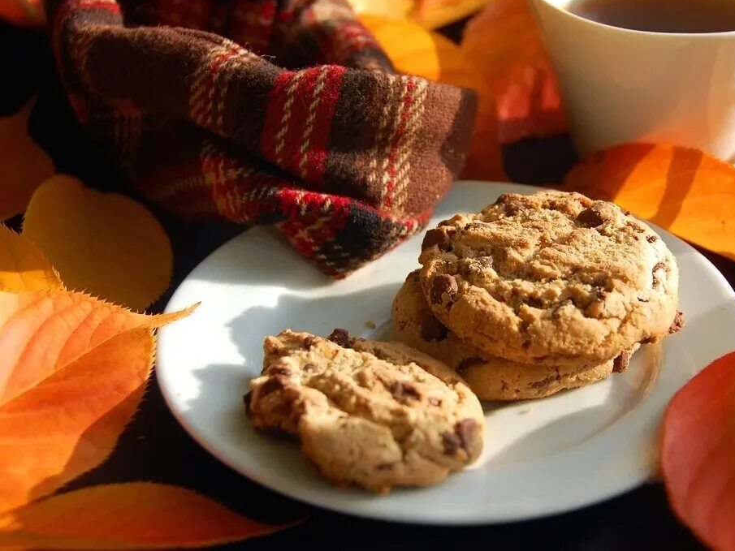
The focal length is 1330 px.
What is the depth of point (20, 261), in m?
0.40
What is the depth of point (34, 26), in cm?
49.0
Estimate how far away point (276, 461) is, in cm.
34.6
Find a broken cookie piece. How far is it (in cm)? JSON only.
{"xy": [367, 410], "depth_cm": 34.1}
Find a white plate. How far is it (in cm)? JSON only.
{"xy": [518, 432], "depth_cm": 36.8}
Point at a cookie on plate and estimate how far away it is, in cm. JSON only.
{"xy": [551, 278], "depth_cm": 37.9}
